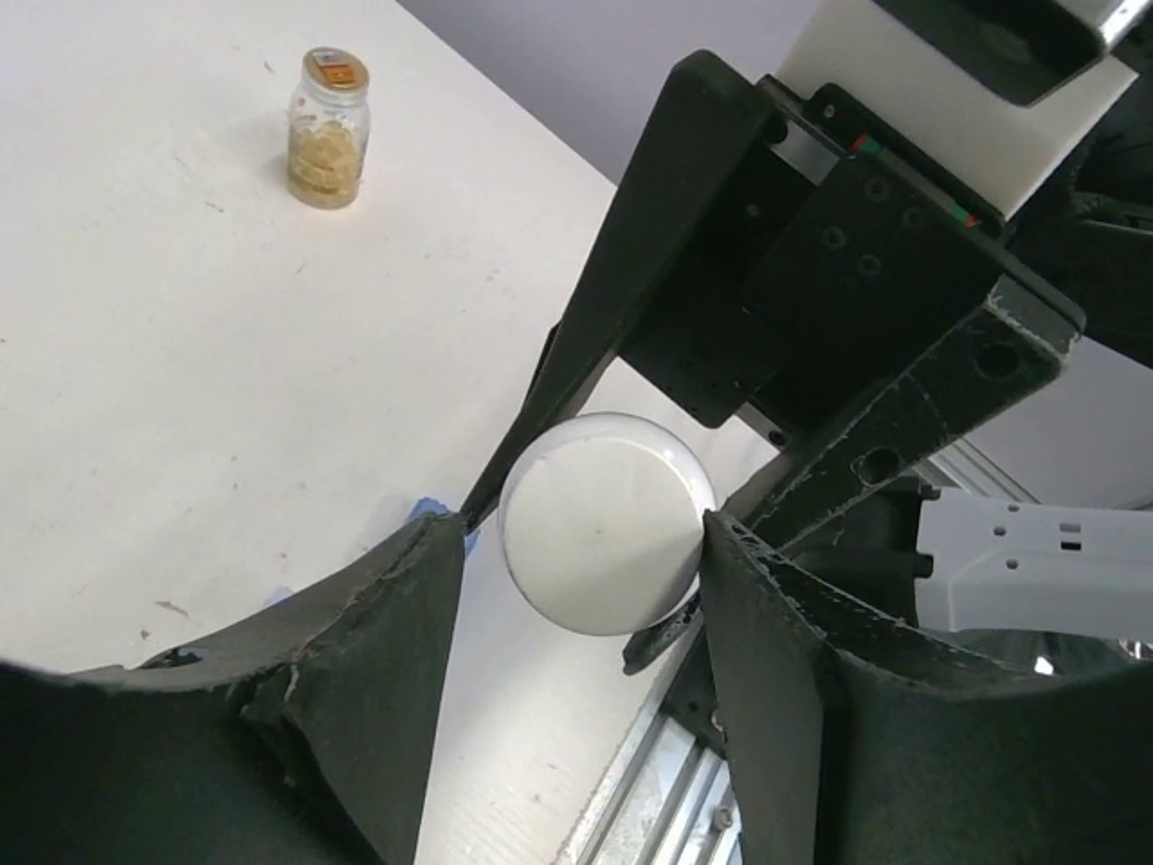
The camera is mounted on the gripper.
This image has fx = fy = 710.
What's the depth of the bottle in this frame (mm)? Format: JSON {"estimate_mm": 440}
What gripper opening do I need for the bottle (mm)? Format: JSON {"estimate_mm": 49}
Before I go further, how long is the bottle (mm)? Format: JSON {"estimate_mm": 101}
